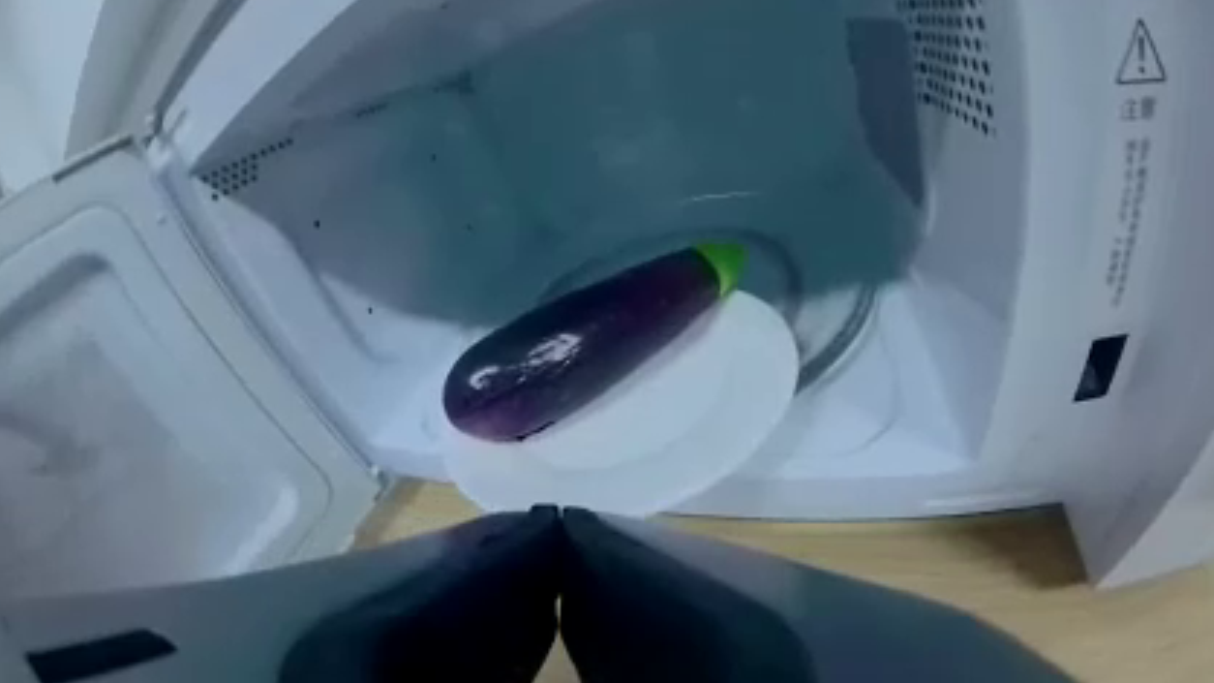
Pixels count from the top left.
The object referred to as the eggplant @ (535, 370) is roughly 15.5 cm long.
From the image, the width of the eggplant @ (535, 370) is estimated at 4.1 cm.
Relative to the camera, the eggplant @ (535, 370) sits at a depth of 17.2 cm.
